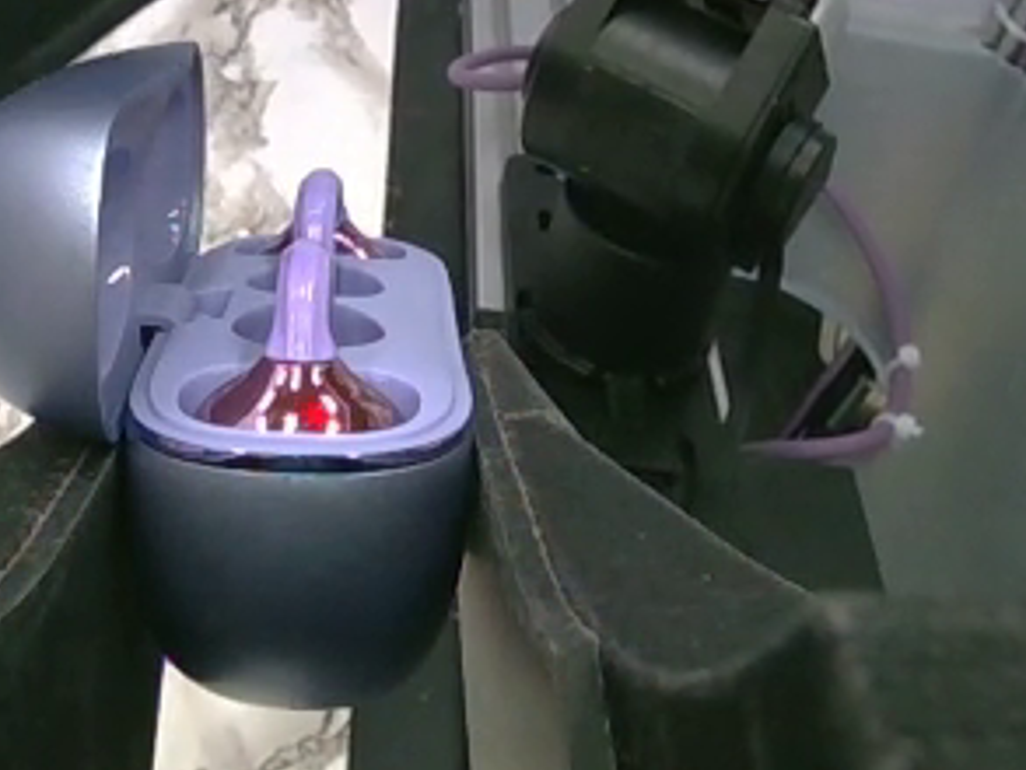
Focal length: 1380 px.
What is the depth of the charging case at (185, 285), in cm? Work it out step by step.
Real size ≈ 5.3 cm
Edges: (44, 77), (430, 644)
Apparent size = √((430 - 44)² + (644 - 77)²) = 686 px
Depth = focal length · real size / apparent size = 1380 · 5.3 / 686 = 10.7 cm
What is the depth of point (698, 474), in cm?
43.9
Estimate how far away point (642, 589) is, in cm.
8.0
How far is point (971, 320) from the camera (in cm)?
53.3
